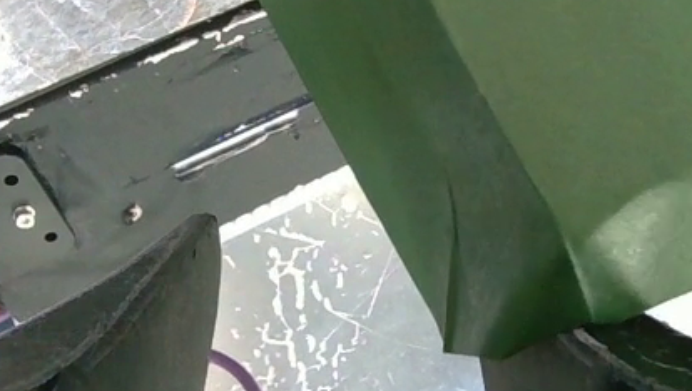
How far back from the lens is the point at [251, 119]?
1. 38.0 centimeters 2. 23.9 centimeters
1
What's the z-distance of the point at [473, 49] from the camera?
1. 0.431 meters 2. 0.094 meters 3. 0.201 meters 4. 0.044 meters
2
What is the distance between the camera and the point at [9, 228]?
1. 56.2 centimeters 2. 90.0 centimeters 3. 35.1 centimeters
3
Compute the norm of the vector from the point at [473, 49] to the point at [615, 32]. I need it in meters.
0.019 meters
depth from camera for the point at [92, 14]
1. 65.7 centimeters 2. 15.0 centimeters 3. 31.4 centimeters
3
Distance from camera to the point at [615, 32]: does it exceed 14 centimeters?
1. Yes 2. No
2
